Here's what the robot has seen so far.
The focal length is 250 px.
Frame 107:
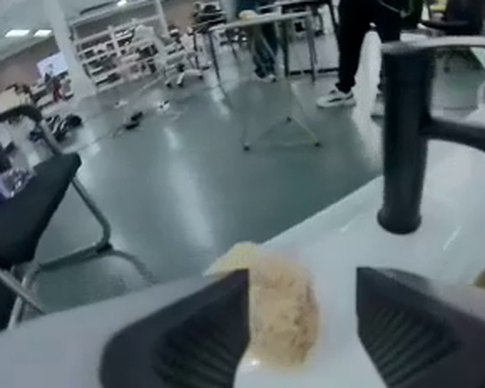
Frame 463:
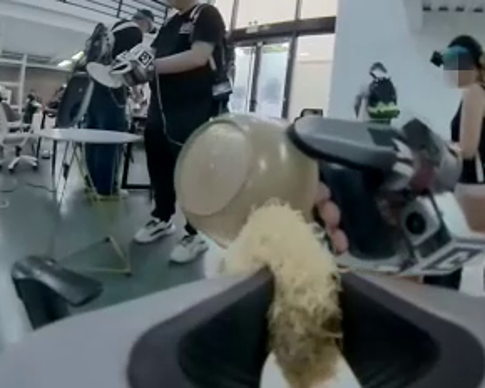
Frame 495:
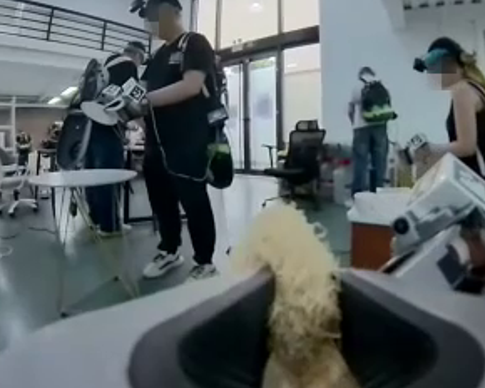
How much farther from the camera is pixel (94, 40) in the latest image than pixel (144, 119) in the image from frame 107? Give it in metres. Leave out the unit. 2.77
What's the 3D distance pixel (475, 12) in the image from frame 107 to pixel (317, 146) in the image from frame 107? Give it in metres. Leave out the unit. 2.52
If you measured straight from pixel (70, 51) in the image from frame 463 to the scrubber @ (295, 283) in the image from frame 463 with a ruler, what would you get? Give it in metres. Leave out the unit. 7.65
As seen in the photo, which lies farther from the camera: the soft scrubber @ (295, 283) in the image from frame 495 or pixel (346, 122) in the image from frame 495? pixel (346, 122) in the image from frame 495
